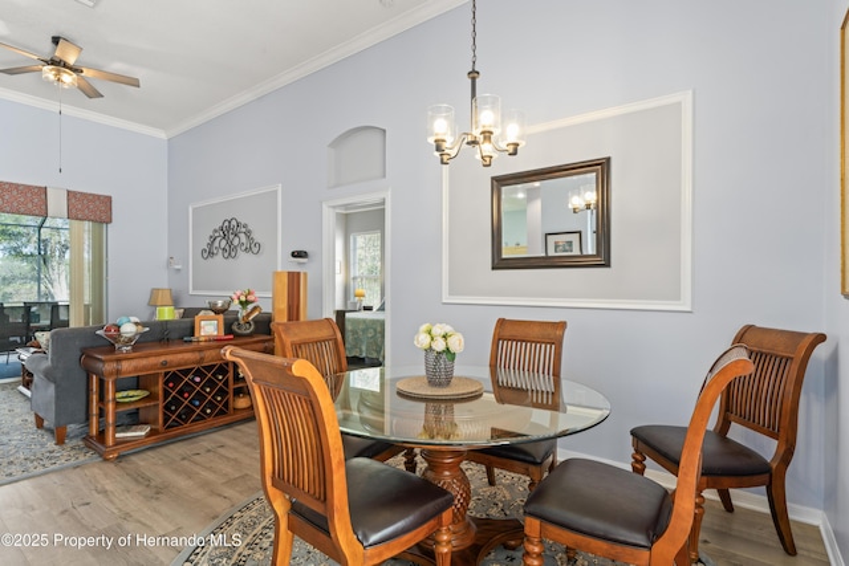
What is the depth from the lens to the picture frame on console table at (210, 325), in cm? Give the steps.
Edge pixels: (193, 325), (223, 325)
Physical size parallel to the image plane ≈ 25.9 cm
Size in the image = 223 − 193 = 30 px
Focal length ≈ 440 px
Depth = focal length × physical size / size in the image = 440 × 25.9 / 30 = 379.9 cm
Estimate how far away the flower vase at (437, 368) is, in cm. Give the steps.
Edge pixels: (439, 351), (439, 387)
Physical size parallel to the image plane ≈ 16.5 cm
Size in the image = 387 − 351 = 36 px
Depth = focal length × physical size / size in the image = 440 × 16.5 / 36 = 201.7 cm
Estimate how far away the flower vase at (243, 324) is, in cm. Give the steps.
Edge pixels: (242, 310), (242, 336)
Physical size parallel to the image plane ≈ 24.1 cm
Size in the image = 336 − 310 = 26 px
Depth = focal length × physical size / size in the image = 440 × 24.1 / 26 = 407.8 cm
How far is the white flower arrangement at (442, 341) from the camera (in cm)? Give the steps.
Edge pixels: (417, 331), (464, 348)
Physical size parallel to the image plane ≈ 22.3 cm
Size in the image = √((464 − 417)² + (348 − 331)²) = 50 px
Depth = focal length × physical size / size in the image = 440 × 22.3 / 50 = 196.2 cm
